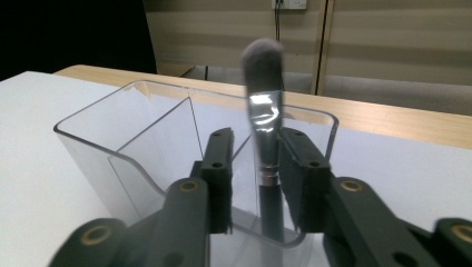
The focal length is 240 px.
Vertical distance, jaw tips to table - 8.8 cm.
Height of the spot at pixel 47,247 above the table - 0.0 cm.
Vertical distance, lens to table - 16.1 cm.
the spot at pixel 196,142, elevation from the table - 6.2 cm.
